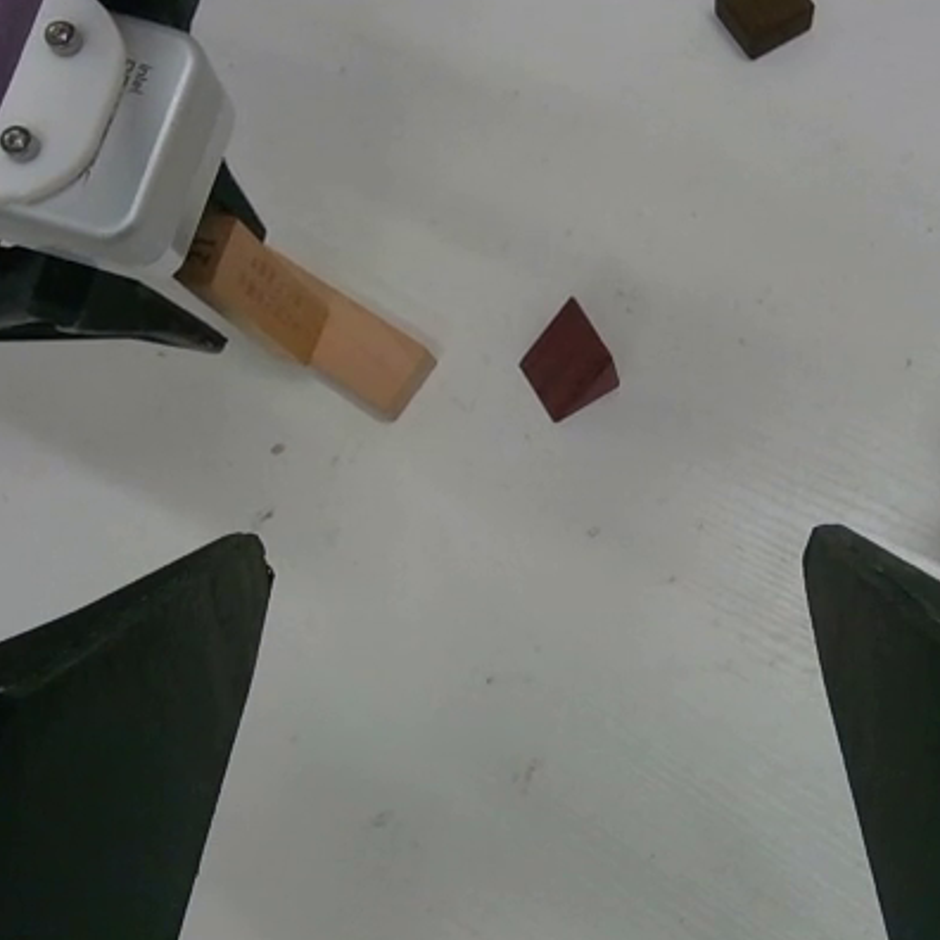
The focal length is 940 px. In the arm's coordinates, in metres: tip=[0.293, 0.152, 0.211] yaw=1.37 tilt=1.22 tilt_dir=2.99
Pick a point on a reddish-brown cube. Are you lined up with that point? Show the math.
Reddish-brown cube: pixel (570, 364)
Spot straight below the gripper: (633, 668)
Gap right in the picture ≈ -0.017 m
Gap up in the picture ≈ 0.106 m
Picture right, in the arm's axes = (cos(yaw), sin(yaw)) = (cos(1.37), sin(1.37)) = (0.199, 0.980)
Picture up, in the arm's axes = (-sin(yaw), cos(yaw)) = (-0.980, 0.199)
Move = gap right × picture right + gap up × picture up = -0.017 × (0.199, 0.980) + 0.106 × (-0.980, 0.199) = (-0.107, 0.004) m
Goal = tip + move = (0.293, 0.152) + (-0.107, 0.004) = (0.186, 0.156) m
Length of the move = √((-0.107)² + 0.004²) = 0.107 m
Lined up (within 0.02 m)? 0.107 ≥ 0.02, so no
